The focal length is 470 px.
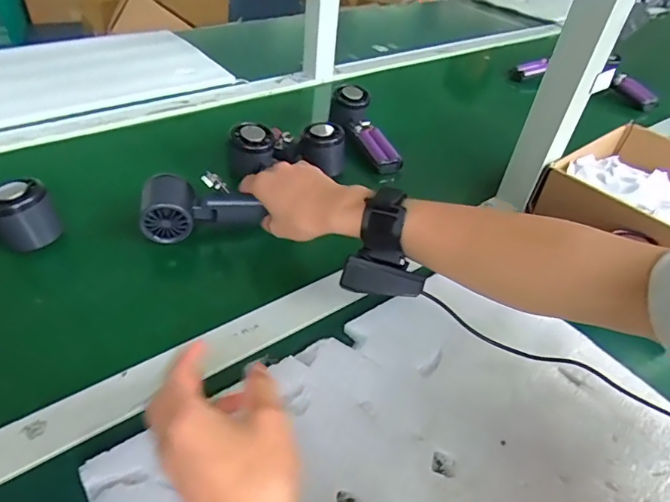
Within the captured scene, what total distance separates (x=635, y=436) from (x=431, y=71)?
2.706 feet

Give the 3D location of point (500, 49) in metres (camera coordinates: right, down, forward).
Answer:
(0.381, -0.465, 1.098)

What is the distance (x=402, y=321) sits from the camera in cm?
42.8

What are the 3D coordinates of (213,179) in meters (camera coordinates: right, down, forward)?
(-0.124, -0.073, 0.477)

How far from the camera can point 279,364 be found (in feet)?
1.260

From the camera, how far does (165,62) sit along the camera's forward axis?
797 mm

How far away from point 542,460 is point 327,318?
0.200 meters

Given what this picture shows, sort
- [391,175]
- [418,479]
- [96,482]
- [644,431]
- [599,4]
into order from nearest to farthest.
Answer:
[96,482]
[418,479]
[644,431]
[599,4]
[391,175]

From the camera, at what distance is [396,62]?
38.09 inches

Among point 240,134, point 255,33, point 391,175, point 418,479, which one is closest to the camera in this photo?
point 418,479

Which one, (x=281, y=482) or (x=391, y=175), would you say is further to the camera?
(x=391, y=175)

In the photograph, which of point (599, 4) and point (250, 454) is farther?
point (599, 4)

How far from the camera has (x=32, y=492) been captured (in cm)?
30.3

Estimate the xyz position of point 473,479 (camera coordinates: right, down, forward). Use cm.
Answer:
(9.7, 16.2, 33.5)

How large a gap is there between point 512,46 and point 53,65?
972mm

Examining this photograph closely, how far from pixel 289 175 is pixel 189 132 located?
1.104 feet

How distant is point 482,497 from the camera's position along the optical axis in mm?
326

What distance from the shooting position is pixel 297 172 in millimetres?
439

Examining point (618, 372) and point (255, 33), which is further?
point (255, 33)

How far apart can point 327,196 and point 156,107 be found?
0.441 metres

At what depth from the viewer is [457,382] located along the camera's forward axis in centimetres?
39.3

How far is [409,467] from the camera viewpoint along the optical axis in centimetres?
33.8

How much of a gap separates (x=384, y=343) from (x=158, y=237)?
25.8cm
